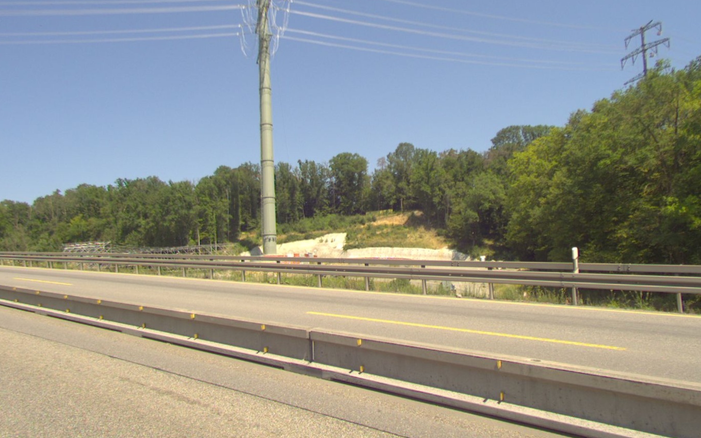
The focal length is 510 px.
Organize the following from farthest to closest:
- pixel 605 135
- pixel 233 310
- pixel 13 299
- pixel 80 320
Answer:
pixel 605 135 > pixel 13 299 > pixel 233 310 > pixel 80 320

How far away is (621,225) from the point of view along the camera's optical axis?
174 ft

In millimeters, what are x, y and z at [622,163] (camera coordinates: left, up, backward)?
(-28577, 5616, -54615)

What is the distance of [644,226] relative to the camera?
198 feet

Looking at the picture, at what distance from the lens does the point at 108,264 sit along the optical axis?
1004 inches

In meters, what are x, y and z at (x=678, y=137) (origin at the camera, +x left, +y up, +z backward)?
(-33.78, 8.16, -53.67)

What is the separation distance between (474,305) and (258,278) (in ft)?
33.8

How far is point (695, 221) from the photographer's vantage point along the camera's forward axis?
47.1 m

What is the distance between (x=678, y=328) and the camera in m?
8.13

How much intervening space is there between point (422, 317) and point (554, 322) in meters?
2.34

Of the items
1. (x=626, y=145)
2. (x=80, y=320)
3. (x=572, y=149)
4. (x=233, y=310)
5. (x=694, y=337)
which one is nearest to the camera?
(x=694, y=337)

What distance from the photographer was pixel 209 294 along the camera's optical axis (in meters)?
14.6

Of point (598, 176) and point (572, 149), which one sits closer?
point (598, 176)

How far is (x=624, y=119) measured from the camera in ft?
170

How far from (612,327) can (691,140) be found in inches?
2184

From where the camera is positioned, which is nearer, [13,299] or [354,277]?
[13,299]

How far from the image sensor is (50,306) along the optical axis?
10634 millimetres

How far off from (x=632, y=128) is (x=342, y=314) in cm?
5082

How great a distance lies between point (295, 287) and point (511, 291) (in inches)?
266

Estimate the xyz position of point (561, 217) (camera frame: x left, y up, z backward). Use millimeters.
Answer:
(-26283, 77, -64491)

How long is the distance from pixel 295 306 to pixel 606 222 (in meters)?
51.3

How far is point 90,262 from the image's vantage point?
26.9 metres

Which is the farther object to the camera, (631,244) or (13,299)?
(631,244)
